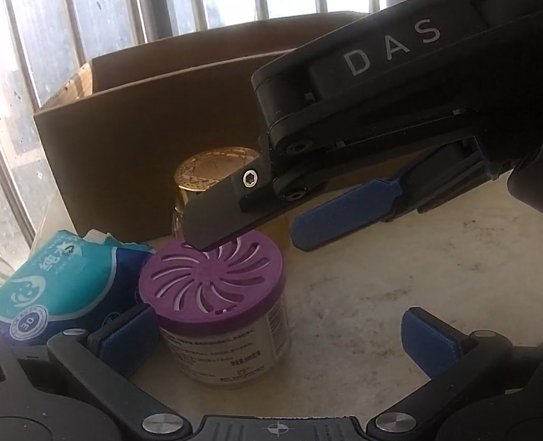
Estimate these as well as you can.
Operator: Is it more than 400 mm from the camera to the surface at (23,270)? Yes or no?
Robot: No.
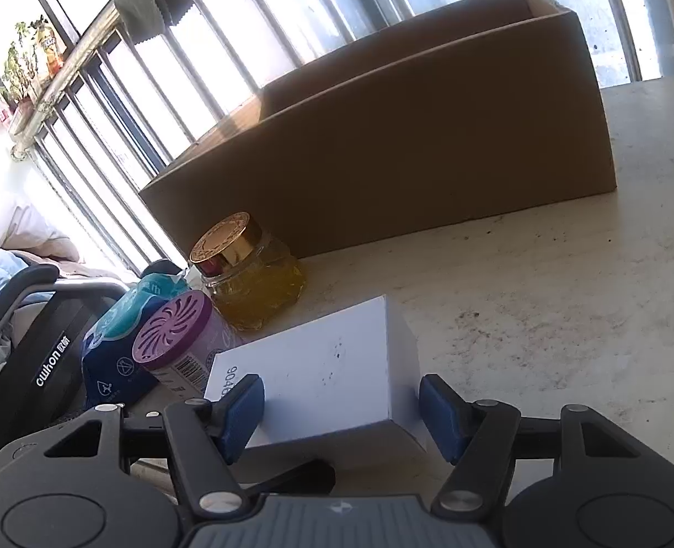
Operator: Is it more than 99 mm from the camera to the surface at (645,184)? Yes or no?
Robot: Yes.
